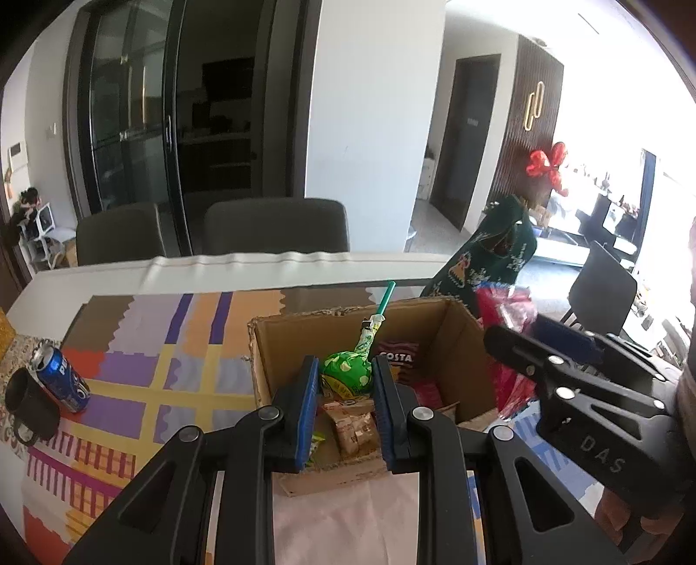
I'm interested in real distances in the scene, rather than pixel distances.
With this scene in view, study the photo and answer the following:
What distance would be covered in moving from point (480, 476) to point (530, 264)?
303.9 cm

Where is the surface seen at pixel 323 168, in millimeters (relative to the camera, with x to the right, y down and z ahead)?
(-104, -615, 1191)

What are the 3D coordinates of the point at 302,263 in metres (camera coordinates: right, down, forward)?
(-0.095, -0.072, 0.596)

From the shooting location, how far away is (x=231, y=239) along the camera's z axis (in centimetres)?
60.5

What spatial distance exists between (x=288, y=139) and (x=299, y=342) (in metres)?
1.238

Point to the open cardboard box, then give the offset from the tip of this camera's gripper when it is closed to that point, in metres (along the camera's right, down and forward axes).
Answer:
(467, 343), offset (0.142, 0.020, 0.151)

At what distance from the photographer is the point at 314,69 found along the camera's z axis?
861 mm

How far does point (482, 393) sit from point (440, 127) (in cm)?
359.2

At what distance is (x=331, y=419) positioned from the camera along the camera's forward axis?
11.30 inches

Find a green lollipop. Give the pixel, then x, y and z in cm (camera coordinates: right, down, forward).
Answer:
(346, 377), at (0.1, 3.6, 11.4)

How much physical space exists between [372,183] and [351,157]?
17.6 centimetres

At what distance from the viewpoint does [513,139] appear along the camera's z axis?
1750 mm

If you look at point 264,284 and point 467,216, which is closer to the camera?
point 264,284

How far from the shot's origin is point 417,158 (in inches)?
47.85

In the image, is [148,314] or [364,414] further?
[148,314]

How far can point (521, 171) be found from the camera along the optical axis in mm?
1947

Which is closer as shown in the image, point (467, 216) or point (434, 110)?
point (467, 216)

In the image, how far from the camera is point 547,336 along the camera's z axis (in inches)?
5.21

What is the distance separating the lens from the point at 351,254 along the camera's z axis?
0.651 m
